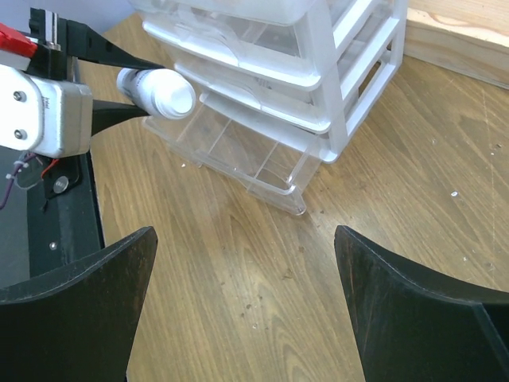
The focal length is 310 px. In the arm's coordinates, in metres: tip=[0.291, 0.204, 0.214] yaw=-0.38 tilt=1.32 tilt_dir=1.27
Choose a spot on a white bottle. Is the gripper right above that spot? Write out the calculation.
White bottle: pixel (161, 91)
Where the gripper would land: (309, 288)
Gap right in the image ≈ -0.076 m
Gap up in the image ≈ 0.129 m
Image right, in the arm's axes = (cos(yaw), sin(yaw)) = (cos(-0.38), sin(-0.38)) = (0.929, -0.371)
Image up, in the arm's axes = (-sin(yaw), cos(yaw)) = (0.371, 0.929)
Move = gap right × image right + gap up × image up = -0.076 × (0.929, -0.371) + 0.129 × (0.371, 0.929) = (-0.023, 0.148) m
New position = tip + move = (0.291, 0.204) + (-0.023, 0.148) = (0.268, 0.352) m
Distance to move = √((-0.023)² + 0.148²) = 0.150 m
Lined up (within 0.02 m)? 0.150 ≥ 0.02, so no
